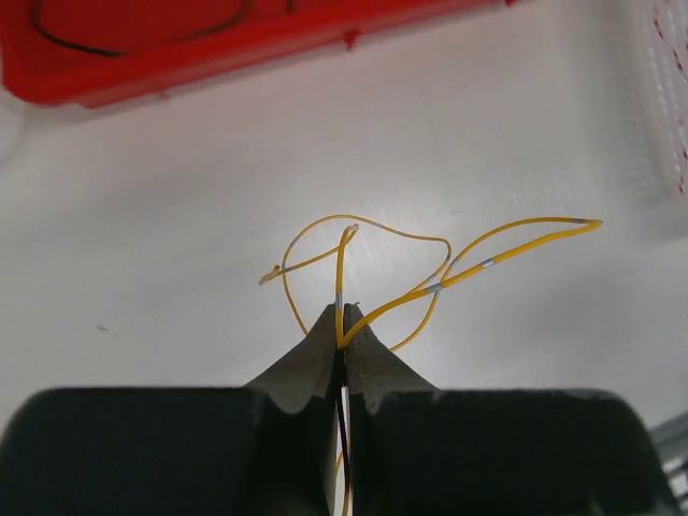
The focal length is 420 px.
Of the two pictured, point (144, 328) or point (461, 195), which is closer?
point (144, 328)

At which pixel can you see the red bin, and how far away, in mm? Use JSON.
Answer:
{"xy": [215, 54], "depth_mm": 257}

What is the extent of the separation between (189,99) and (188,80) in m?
0.014

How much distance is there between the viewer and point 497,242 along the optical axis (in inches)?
14.79

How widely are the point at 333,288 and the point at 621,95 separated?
0.325 meters

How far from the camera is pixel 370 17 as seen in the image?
0.274m

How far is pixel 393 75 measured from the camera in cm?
35.1

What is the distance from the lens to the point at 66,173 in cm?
31.1

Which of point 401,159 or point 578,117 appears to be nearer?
point 401,159

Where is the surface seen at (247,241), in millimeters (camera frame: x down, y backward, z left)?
(-19, -337, 79)

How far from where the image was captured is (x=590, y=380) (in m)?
0.400

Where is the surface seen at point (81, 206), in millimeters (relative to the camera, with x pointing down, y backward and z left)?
(-43, -314, 200)

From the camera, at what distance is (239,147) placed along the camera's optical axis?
332 millimetres

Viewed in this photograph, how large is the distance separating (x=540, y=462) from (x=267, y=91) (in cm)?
34.8

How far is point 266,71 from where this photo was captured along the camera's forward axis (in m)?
0.333

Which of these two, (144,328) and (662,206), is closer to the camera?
(144,328)

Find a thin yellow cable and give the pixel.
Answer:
(505, 242)

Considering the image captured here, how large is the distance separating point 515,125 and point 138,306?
0.352m

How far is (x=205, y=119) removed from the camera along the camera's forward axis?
32.7cm
